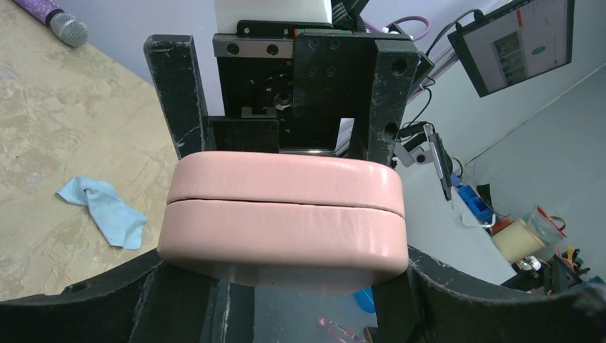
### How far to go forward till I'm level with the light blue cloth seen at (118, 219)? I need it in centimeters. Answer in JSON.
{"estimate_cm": 15.2}

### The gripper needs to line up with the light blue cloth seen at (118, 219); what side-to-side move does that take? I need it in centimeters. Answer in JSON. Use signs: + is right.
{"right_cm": -25.1}

